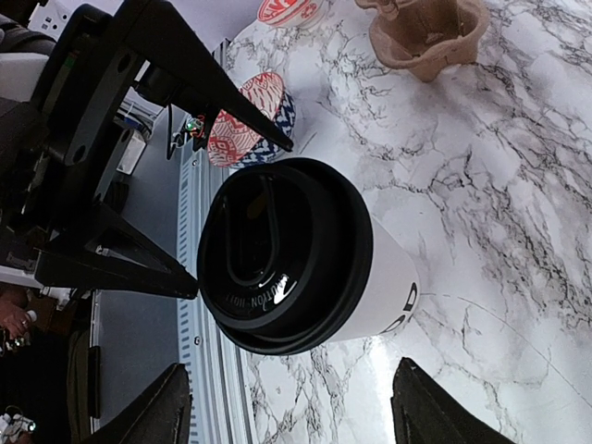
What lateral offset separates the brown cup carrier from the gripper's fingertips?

Right 0.126 meters

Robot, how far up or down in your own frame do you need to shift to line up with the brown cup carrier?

Up 0.135 meters

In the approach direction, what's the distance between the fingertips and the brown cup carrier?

Roughly 0.247 meters

